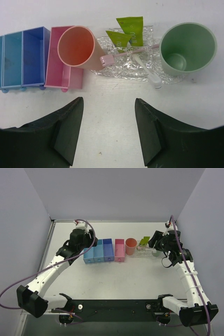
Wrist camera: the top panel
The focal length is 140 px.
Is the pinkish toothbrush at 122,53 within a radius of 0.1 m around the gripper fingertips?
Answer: No.
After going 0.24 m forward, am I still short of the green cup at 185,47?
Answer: No.
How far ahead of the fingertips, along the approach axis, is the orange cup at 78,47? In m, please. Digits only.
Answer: 0.213
